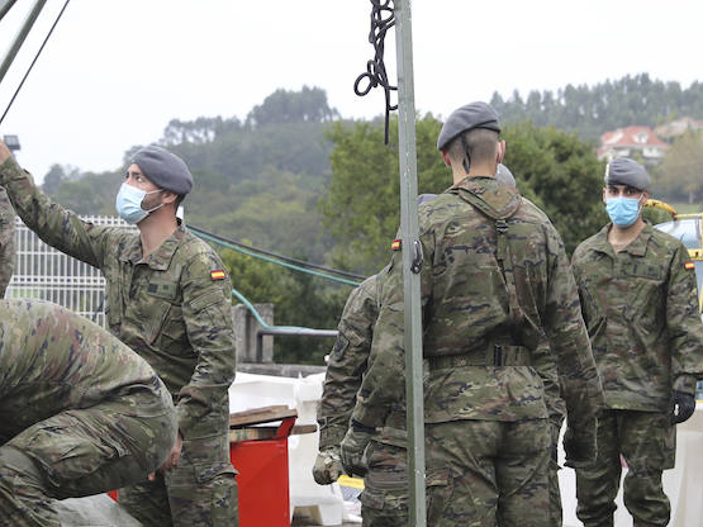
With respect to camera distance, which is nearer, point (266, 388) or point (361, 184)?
point (266, 388)

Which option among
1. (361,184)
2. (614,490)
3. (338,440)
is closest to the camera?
(338,440)

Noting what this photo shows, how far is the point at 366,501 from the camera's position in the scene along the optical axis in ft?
23.0

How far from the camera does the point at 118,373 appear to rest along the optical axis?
20.1ft

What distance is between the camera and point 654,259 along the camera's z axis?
8.51 m

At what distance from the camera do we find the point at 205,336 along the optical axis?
24.0 ft

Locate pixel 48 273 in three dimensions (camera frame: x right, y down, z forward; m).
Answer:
(-3.65, 0.12, 20.10)

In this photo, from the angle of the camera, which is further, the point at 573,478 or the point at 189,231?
the point at 573,478

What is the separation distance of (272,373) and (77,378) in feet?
44.0

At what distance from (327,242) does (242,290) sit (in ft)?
63.4

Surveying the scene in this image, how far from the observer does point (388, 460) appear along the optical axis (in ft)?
22.9

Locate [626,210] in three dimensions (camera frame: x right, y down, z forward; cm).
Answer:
(142, -27, 851)

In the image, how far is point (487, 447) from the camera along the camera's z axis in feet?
18.4

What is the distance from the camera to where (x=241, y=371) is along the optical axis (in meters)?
17.8

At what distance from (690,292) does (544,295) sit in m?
2.74

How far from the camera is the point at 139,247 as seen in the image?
7.55 m

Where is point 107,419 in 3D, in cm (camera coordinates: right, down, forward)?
(-89, 57, 602)

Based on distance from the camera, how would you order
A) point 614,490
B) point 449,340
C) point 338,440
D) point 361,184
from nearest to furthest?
1. point 449,340
2. point 338,440
3. point 614,490
4. point 361,184

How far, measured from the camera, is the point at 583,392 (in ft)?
19.3

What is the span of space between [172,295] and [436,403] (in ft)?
6.96

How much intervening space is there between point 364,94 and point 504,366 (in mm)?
1107

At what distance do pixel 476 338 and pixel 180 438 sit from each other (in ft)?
6.42

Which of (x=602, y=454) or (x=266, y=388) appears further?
(x=266, y=388)
